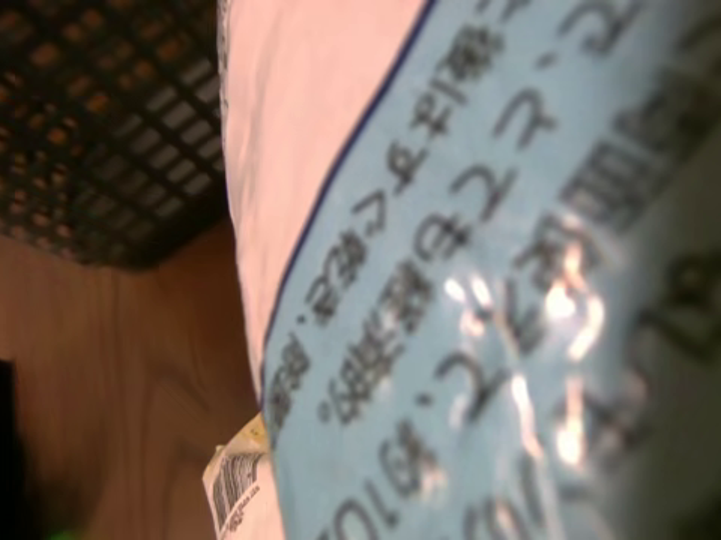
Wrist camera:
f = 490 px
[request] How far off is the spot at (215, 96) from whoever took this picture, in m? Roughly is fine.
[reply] I'd estimate 0.41m.
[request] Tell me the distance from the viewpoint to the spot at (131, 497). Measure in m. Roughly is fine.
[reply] Around 0.40m.
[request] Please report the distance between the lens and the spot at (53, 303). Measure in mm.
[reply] 581mm, roughly.
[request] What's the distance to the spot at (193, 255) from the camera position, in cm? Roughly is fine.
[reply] Roughly 51cm.
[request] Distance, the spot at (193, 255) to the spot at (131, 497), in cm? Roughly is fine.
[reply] Straight line: 23cm.
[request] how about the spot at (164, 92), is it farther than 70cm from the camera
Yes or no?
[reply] no
